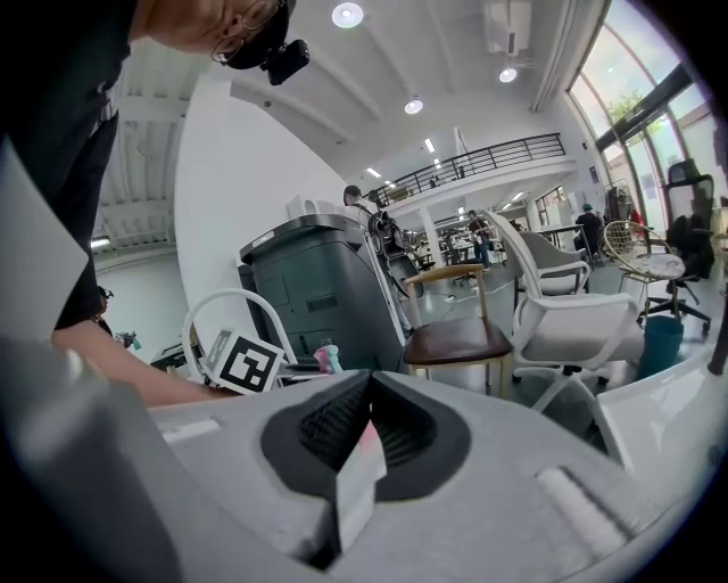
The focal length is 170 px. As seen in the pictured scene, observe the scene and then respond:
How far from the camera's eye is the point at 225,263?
65.5 cm

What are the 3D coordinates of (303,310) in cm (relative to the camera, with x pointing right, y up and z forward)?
(-25.4, -9.1, 66.4)

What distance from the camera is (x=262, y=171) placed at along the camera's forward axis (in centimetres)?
165.8

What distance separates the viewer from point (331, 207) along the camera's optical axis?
7.920 ft

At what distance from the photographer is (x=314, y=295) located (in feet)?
2.109

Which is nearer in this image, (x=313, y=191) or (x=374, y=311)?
(x=374, y=311)

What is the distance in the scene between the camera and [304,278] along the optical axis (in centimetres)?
64.4

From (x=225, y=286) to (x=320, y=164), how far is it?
9.899ft

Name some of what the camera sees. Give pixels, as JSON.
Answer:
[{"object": "bottle", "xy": [328, 359]}]

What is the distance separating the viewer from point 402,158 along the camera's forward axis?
16.143 feet

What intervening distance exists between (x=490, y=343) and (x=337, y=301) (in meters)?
0.602

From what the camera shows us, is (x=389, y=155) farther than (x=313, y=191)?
Yes

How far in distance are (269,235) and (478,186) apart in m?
5.526

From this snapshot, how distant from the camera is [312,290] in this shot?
25.29 inches

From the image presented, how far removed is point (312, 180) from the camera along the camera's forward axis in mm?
2432

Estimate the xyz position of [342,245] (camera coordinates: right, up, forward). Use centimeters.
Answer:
(-9.1, 16.5, 65.4)

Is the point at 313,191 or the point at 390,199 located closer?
the point at 313,191

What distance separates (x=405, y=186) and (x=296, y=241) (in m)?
5.910
